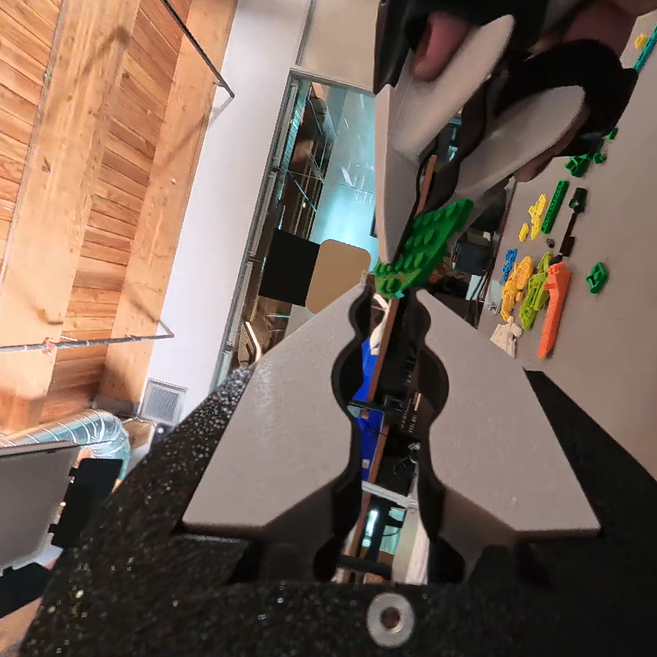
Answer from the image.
Estimate the real-world distance between point x=84, y=191 and point x=553, y=211. No need to be exact.
~338 cm

What's the front-to-back distance from point x=426, y=219 to point x=634, y=195, relative to the camera? No need to be exact.
I'd say 7 cm.

Need the farther of point x=84, y=191 and point x=208, y=338 from the camera.
Point x=208, y=338 is more distant.

What distance separates point x=275, y=158 from the camera? No need to be exact.
Its depth is about 429 cm.

What distance separates point x=80, y=550 from the camera? No need to be exact.
7 cm.

I'd like the distance from the camera to point x=553, y=211. No need to be exact.
That's 35 cm.

